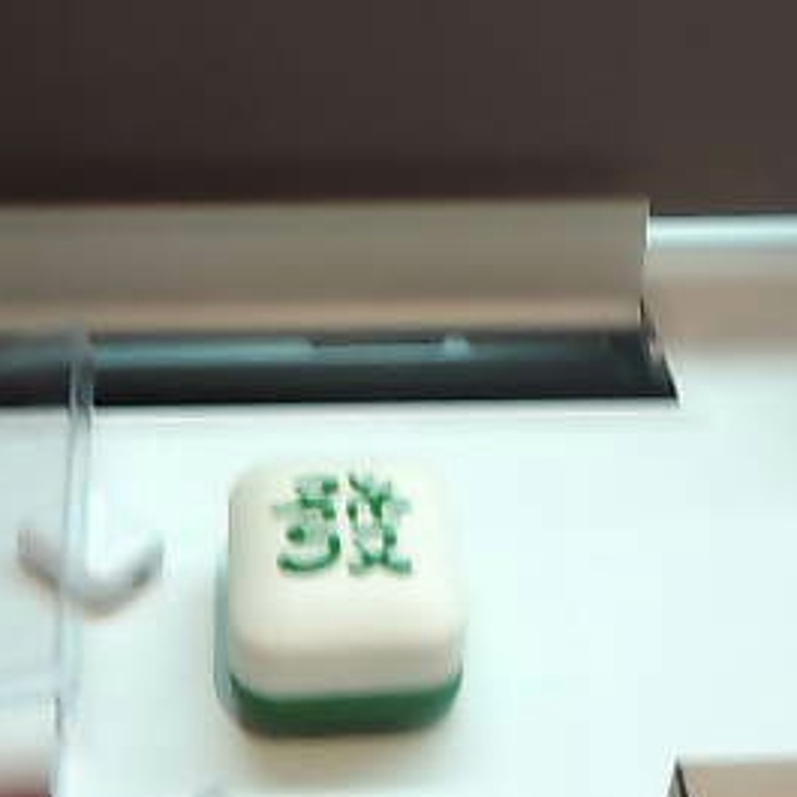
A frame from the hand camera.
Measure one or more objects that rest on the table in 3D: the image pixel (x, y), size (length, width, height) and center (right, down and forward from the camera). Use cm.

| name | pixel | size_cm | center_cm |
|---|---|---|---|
| small white plastic object | [121, 554] | [5.9, 3.8, 1.9] | [-12.8, 6.4, 56.8] |

